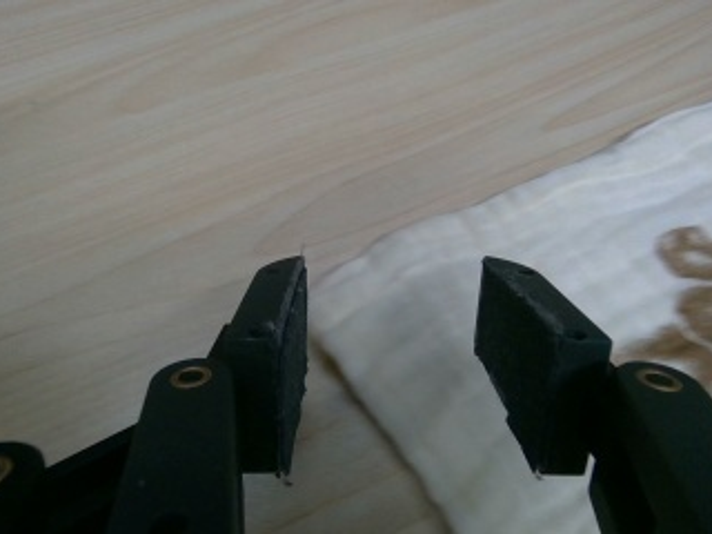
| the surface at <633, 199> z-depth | 14.5 cm |
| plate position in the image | not found |
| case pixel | no case in view |
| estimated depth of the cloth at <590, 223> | 14.0 cm |
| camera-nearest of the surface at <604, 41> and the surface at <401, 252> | the surface at <401, 252> |
